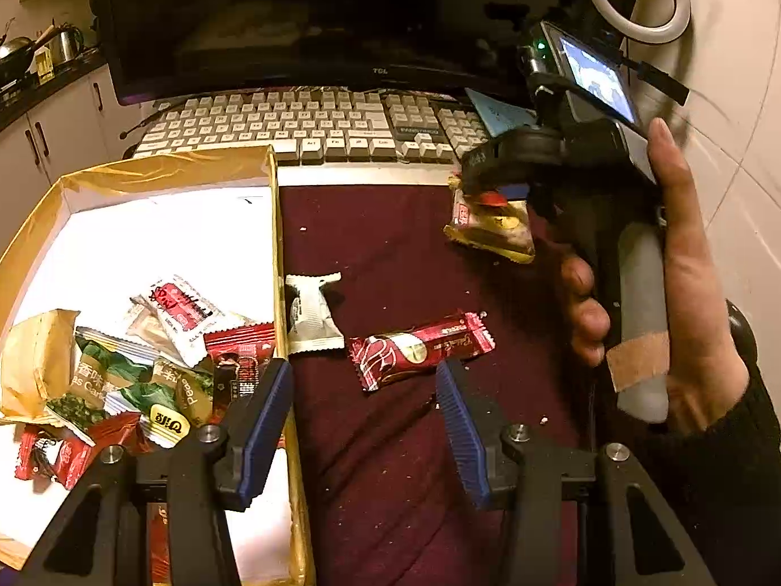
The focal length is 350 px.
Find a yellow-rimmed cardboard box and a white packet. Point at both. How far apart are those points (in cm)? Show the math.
Yellow-rimmed cardboard box: at (274, 222), depth ≈ 20.3 cm
White packet: at (313, 312), depth ≈ 18.8 cm
Gap in the image plane ≈ 5.8 cm
Depth gap = 20.3 - 18.8 = 1.5 cm
Distance = √(gap in the image plane² + depth gap²) = √(5.8² + 1.5²) = 6.0 cm
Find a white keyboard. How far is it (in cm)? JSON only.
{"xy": [313, 125], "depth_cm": 34.1}
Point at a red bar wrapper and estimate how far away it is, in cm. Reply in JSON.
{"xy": [421, 352], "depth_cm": 18.7}
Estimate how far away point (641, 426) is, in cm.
10.4
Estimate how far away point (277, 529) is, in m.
0.120
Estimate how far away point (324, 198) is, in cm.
29.9
